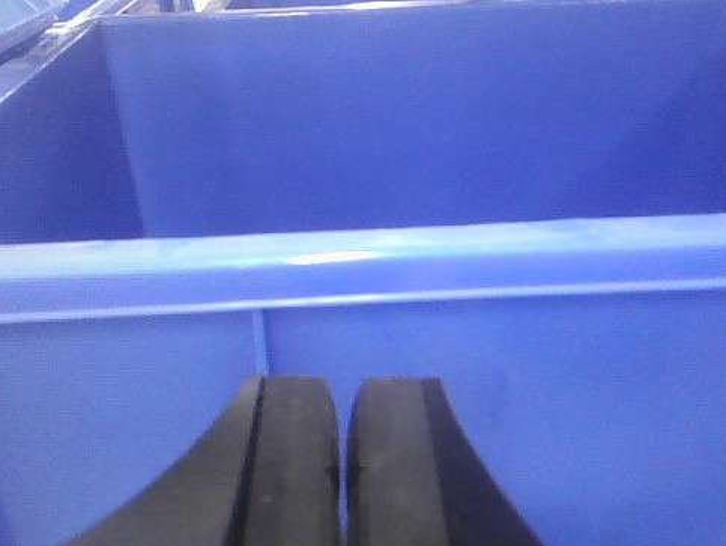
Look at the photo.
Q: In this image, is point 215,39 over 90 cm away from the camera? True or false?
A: False.
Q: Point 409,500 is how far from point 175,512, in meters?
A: 0.027 m.
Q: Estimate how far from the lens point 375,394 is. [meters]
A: 0.112 m.
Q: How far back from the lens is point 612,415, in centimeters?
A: 23.9 cm.
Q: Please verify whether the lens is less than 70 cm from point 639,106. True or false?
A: True.
